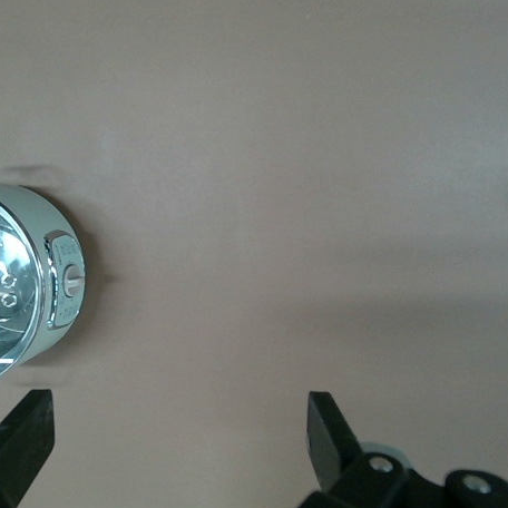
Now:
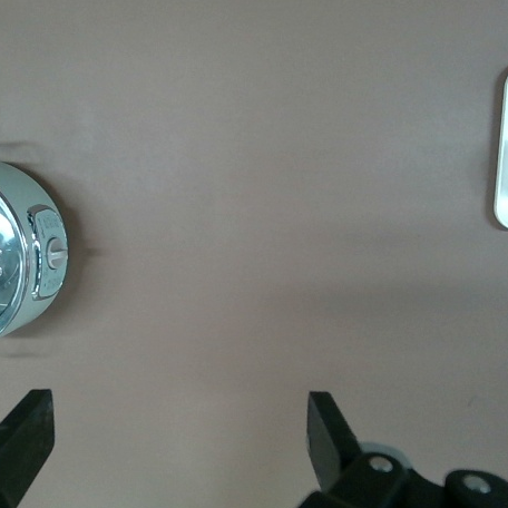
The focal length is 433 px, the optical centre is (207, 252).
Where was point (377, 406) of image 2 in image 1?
[411, 446]
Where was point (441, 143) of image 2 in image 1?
[479, 166]
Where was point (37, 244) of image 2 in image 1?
[53, 271]
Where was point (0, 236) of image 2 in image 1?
[16, 261]
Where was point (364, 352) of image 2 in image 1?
[397, 388]
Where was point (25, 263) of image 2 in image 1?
[40, 290]
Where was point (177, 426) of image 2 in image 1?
[196, 462]
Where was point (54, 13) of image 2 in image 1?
[75, 37]
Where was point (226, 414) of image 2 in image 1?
[248, 452]
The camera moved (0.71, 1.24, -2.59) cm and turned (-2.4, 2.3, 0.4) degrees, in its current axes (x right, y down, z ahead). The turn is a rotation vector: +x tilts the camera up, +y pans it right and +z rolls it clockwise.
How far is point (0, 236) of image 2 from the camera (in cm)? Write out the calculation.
Same point in image 1: (16, 261)
Lens distortion: small
Without the rotation = (16, 261) rotated by (2.4, -2.3, -0.4) degrees = (-5, 244)
Disparity in y = 244 - 236 = 8 px, too small to triangulate
Estimated depth ≈ 55.7 cm
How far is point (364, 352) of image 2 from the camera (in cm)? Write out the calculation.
Same point in image 1: (397, 388)
Lens distortion: small
Without the rotation = (397, 388) rotated by (2.4, -2.3, -0.4) degrees = (375, 365)
Disparity in y = 365 - 352 = 13 px
Pixels from centre = 365 - 252 = 113 px
Depth = (focal length * move down - pixels from centre * move ahead) / disparity = (433 * 1.24 - 113 * (-2.59)) / 13 = (536.92 - (-292.67)) / 13 = 829.59 / 13 = 63.8 cm
